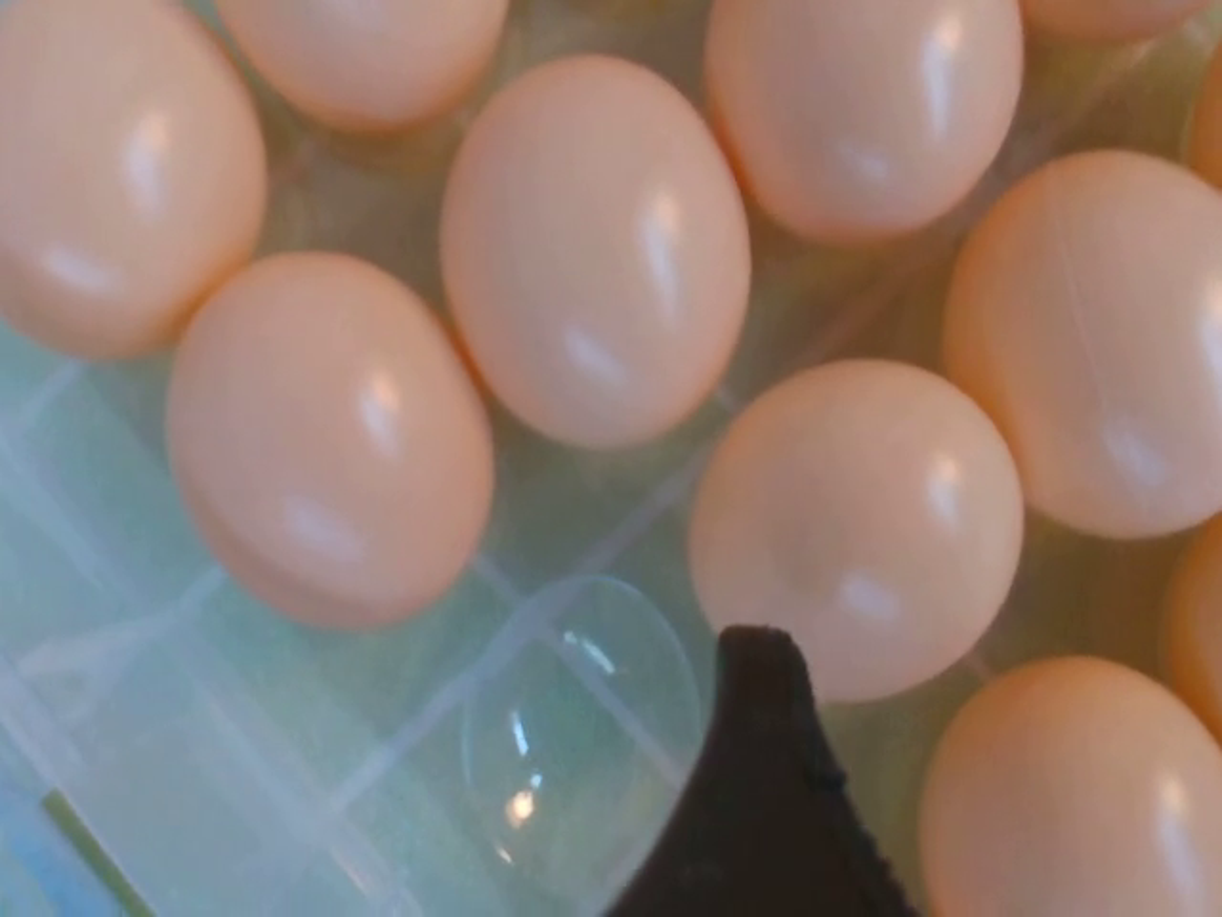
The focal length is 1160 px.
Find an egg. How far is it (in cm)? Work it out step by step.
Pixel: (329, 434)
Edge pixels: (244, 274), (413, 612)
Span in pixels = √((413 - 244)² + (612 - 274)²) = 378 px
Real span ≈ 5.2 cm
Depth = focal length · real span / span in pixels = 1160 · 5.2 / 378 = 16.0 cm
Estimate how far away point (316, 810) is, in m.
0.200
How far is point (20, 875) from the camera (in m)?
0.192
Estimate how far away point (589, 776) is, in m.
0.198
